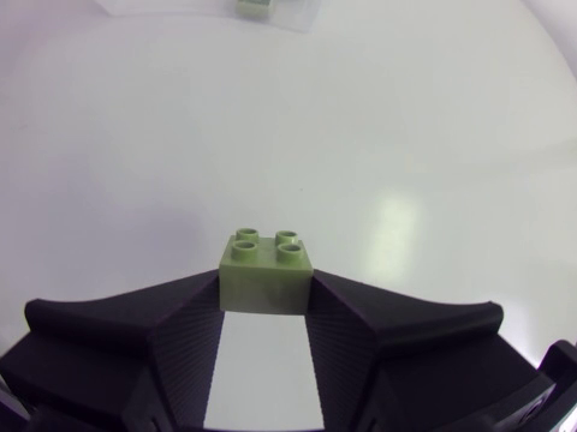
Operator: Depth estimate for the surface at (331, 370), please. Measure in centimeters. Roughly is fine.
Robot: ~7 centimeters
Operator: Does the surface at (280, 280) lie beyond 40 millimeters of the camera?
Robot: Yes
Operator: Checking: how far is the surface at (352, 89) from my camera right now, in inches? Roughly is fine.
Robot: ~8 inches
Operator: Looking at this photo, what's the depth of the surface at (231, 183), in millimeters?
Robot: ~203 millimeters
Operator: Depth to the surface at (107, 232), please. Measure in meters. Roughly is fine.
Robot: ~0.19 meters
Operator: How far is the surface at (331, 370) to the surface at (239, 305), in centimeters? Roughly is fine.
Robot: ~4 centimeters
